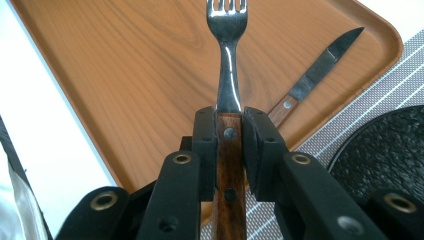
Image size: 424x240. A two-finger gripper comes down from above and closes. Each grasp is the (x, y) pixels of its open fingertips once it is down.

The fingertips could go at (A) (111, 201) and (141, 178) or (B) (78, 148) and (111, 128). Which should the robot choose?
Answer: B

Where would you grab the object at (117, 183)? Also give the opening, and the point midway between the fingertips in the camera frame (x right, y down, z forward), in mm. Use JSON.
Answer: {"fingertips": [[63, 117], [91, 99]], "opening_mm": 25, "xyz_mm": [-111, -10, 178]}

